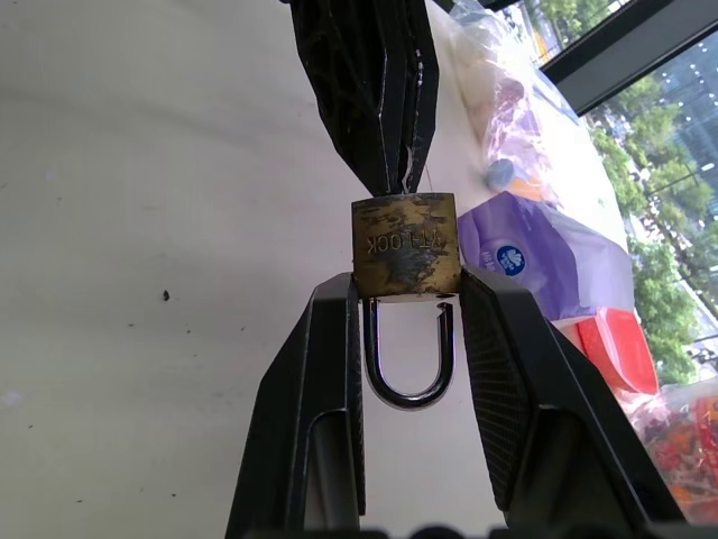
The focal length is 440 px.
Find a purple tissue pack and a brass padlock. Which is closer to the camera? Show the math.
Purple tissue pack: pixel (574, 270), depth ≈ 31.1 cm
Brass padlock: pixel (405, 233), depth ≈ 9.7 cm
Compare the depths: 9.7 < 31.1
Closer to the camera: brass padlock
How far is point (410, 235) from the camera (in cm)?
9.7
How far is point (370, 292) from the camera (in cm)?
9.8
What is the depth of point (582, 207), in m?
0.456
